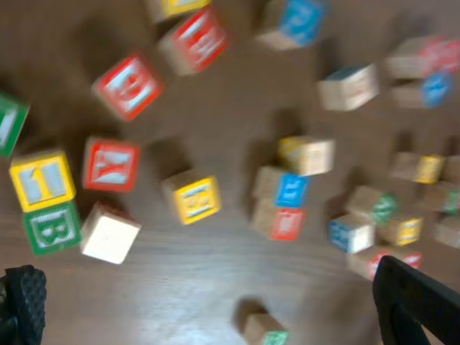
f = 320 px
Prompt: If the yellow cube near <40, 175> were turned to face the pale yellow-edged cube near <112, 229>, would it be facing to the left or right in the photo?
Response: Right

Prompt: In image terms, which way, right or left, should the gripper shift to go from the yellow cube near <40, 175> over to the pale yellow-edged cube near <112, 229>?
Response: Right

Prompt: If the items were listed from top to bottom as they appear in the image, would the yellow cube near <40, 175> come after the pale yellow-edged cube near <112, 229>?
Response: No

